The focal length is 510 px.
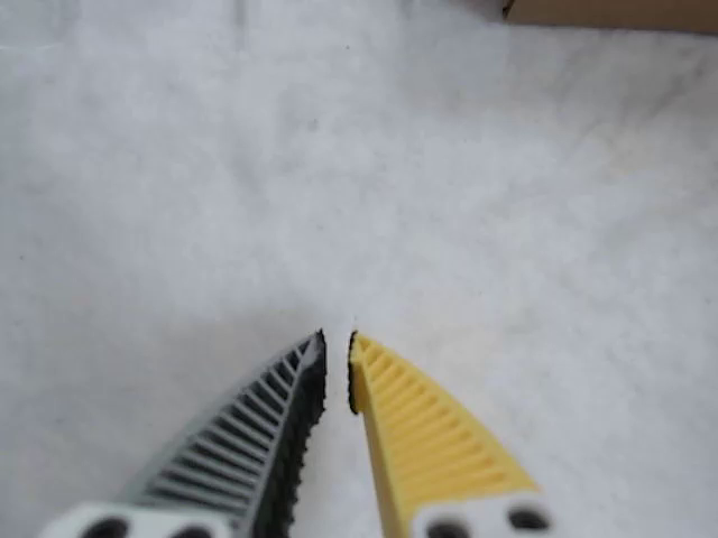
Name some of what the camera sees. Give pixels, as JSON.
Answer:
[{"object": "box", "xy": [611, 12]}]

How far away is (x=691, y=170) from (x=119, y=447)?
23.1 cm

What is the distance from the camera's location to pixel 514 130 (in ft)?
0.633

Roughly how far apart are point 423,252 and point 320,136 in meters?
0.060

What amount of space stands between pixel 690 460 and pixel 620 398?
0.031m

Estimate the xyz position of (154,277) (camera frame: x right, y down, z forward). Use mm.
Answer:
(-76, 3, 186)

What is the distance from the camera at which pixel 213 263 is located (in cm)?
18.7

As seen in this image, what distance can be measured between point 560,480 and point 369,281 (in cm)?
9.6

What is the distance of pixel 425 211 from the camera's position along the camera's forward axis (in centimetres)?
19.1

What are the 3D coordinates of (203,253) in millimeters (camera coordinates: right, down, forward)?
(-58, -6, 188)

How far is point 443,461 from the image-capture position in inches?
3.60

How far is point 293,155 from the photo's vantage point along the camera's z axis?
0.636ft

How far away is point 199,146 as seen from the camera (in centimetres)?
19.4

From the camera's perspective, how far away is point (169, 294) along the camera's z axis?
185mm

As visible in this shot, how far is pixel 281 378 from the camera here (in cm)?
11.5
